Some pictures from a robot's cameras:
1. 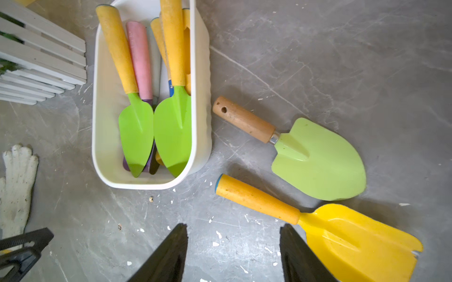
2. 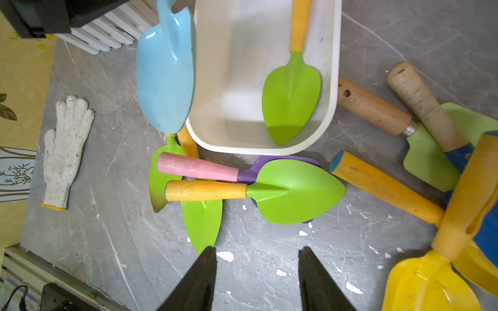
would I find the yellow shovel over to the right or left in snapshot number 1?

right

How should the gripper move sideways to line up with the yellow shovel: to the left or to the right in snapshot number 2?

right

